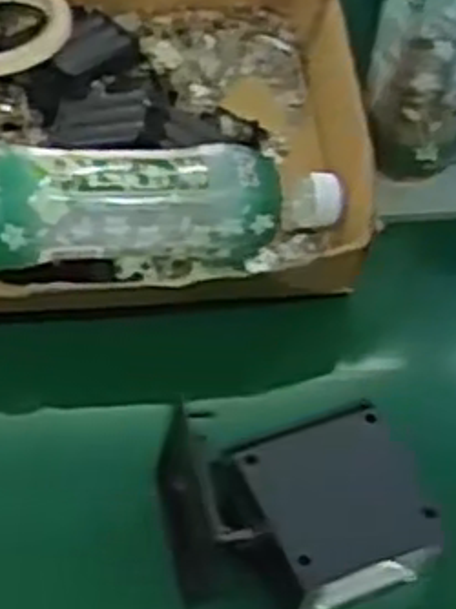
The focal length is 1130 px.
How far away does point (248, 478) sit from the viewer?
542 mm

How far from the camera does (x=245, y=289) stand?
0.617 meters

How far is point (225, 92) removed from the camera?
763 mm

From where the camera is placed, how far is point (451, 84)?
2.198 ft

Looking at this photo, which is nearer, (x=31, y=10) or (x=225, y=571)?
(x=225, y=571)

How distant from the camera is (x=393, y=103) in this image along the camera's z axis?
68.7 centimetres

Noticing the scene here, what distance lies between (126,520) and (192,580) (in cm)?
5.9

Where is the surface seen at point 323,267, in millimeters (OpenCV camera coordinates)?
(52, -20, 628)

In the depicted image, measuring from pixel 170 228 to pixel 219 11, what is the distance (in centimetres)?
25.7

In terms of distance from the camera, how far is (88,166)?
61.0 centimetres

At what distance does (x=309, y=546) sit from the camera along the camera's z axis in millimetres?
526

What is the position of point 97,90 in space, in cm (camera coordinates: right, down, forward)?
(-8.3, -13.5, 73.2)

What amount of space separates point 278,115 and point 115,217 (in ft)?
0.618

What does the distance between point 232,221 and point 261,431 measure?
13.0 centimetres

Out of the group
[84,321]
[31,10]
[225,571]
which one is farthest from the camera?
[31,10]

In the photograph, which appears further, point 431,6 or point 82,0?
point 82,0

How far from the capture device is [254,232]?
0.640 metres

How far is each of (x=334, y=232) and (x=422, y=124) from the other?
0.278 feet

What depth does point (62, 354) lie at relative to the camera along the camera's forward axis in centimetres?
64.3

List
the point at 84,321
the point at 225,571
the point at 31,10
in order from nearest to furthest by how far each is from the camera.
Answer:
the point at 225,571 < the point at 84,321 < the point at 31,10

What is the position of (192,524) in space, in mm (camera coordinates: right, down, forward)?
(-18, 109, 551)

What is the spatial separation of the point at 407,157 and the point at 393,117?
2.6cm

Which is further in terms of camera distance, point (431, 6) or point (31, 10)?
point (31, 10)
